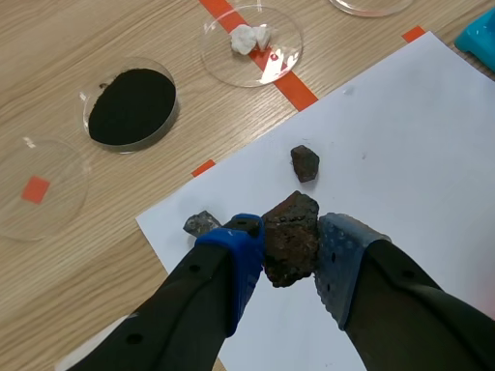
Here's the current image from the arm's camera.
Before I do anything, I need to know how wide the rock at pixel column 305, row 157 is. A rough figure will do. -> I'd put it at 0.02 m.
